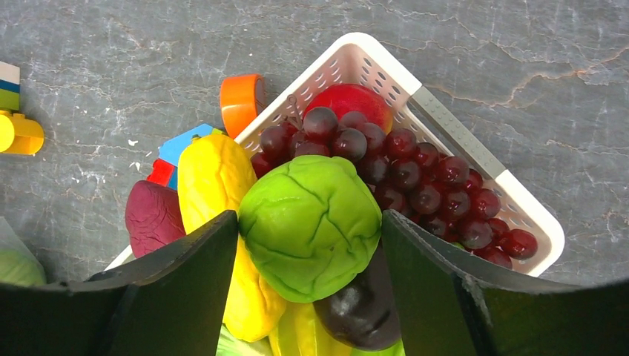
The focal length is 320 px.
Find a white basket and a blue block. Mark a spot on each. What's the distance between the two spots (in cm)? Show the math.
White basket: at (357, 62), depth ≈ 24.8 cm
Blue block: at (171, 150), depth ≈ 29.6 cm
Gap in the image plane ≈ 17.7 cm
Depth gap = 29.6 - 24.8 = 4.8 cm
Total distance = √(gap in the image plane² + depth gap²) = √(17.7² + 4.8²) = 18.3 cm
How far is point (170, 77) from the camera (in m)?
0.331
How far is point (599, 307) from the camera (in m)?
0.040
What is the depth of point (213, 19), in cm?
32.5
